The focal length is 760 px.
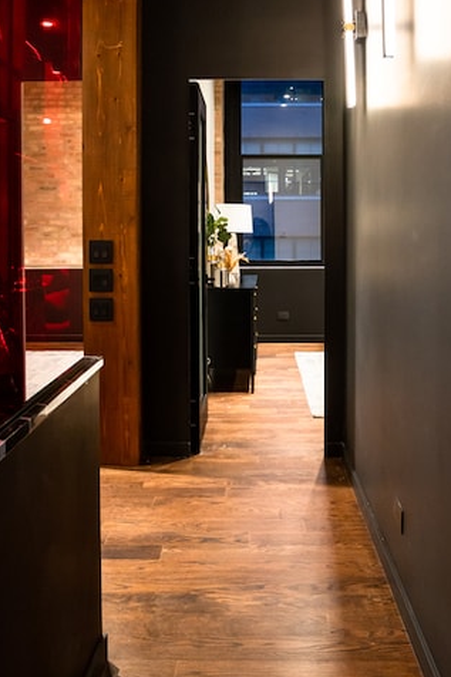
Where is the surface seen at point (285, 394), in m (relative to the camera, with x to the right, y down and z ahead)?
(0.50, 0.44, 6.32)

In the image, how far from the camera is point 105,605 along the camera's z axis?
2936 mm

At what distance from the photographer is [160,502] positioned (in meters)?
3.95

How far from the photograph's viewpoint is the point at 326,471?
4356 millimetres

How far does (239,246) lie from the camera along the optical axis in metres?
9.26

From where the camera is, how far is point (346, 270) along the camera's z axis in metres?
4.37

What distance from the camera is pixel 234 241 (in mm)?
7549

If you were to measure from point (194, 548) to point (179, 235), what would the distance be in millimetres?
1941

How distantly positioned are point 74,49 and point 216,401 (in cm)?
297

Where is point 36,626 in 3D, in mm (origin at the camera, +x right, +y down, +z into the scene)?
(-422, 643, 1866)

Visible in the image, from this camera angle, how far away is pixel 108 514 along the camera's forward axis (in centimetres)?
382

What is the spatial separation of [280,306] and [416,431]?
6682mm

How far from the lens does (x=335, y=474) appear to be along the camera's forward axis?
430 cm

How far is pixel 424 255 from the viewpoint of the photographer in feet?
7.62

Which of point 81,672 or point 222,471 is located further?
point 222,471

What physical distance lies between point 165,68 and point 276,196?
5.61m

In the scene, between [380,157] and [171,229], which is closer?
[380,157]

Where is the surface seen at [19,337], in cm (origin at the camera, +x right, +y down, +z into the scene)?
(-49, -1, 187)

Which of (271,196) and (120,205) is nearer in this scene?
(120,205)

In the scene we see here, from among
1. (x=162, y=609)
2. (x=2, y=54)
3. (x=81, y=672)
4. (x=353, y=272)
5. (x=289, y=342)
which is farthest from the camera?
(x=289, y=342)

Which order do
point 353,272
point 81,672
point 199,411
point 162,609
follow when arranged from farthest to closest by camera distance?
point 199,411, point 353,272, point 162,609, point 81,672

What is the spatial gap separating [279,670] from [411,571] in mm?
529

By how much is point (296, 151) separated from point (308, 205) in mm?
734
